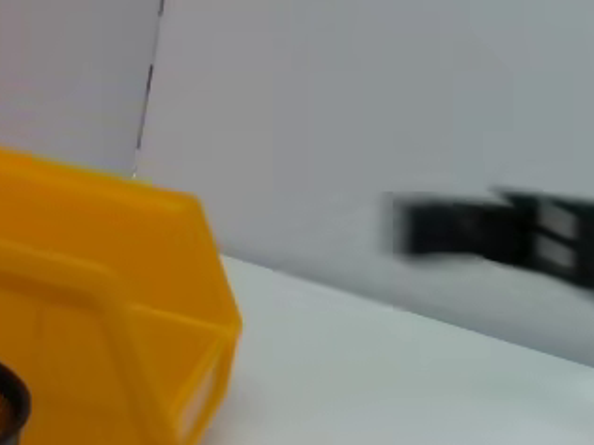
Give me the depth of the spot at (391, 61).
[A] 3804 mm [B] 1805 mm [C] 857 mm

C

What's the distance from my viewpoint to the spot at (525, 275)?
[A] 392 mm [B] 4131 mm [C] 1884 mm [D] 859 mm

D

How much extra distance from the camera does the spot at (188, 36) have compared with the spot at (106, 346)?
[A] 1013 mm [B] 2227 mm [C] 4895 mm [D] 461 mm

D

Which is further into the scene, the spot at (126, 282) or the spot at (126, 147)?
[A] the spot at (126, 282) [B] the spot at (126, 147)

B

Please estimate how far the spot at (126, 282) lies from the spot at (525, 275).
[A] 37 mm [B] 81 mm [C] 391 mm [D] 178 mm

C

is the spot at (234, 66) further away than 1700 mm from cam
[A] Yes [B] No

B

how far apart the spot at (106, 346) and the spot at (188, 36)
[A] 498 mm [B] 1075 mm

A

